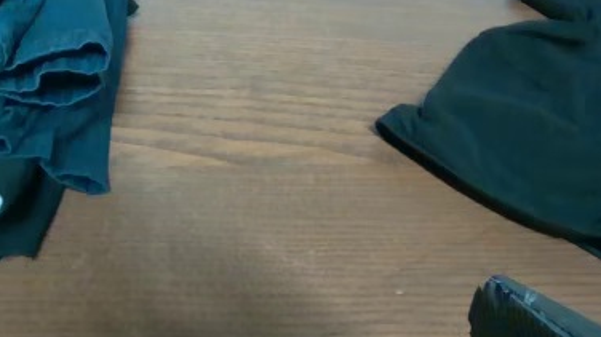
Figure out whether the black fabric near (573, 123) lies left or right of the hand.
I'd say right.

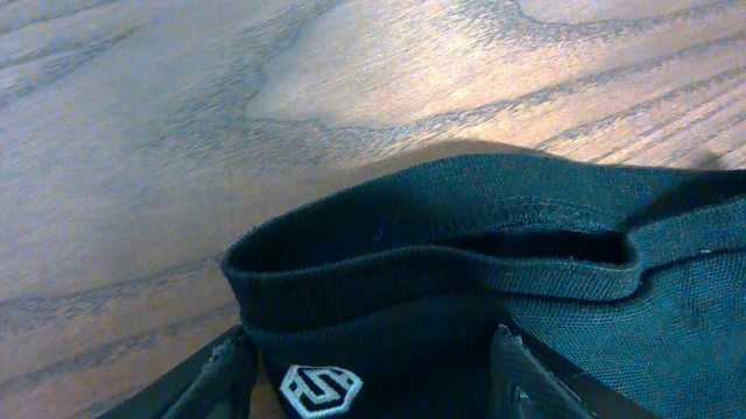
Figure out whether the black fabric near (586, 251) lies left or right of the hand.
I'd say right.

